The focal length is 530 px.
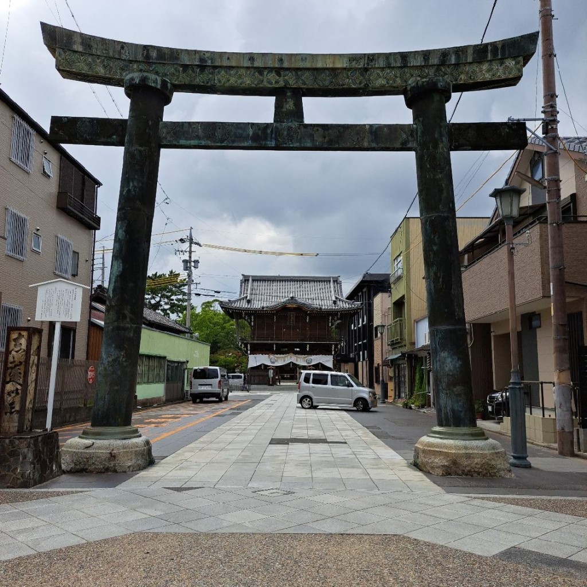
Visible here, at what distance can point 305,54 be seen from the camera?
29.6ft

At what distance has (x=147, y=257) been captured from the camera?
869cm

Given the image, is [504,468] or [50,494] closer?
[50,494]

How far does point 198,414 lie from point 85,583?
18.0 metres

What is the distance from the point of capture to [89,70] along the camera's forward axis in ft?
28.9

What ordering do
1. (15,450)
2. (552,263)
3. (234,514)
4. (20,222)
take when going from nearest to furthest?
(234,514), (15,450), (552,263), (20,222)

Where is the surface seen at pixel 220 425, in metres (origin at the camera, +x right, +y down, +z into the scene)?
(-2.26, 4.09, 16.30)

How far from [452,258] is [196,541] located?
571 centimetres

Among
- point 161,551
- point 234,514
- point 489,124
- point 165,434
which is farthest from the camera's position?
point 165,434

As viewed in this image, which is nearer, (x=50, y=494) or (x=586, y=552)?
(x=586, y=552)

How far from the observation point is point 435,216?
848 cm

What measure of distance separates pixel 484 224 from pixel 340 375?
13.0m

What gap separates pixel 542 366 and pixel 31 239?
54.8 ft

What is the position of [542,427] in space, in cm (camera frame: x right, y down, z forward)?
(584, 315, 1238)

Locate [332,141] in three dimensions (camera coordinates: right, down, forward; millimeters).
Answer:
(668, -2578, 8953)

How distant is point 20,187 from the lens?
650 inches

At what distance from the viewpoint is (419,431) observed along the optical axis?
1551cm

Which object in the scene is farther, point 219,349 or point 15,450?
point 219,349

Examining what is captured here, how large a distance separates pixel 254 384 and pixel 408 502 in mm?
46359

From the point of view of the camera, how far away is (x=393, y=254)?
36.0 m

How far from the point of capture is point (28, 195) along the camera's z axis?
17.0 m

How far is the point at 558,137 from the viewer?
1078cm

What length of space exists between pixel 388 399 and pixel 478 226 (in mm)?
14583
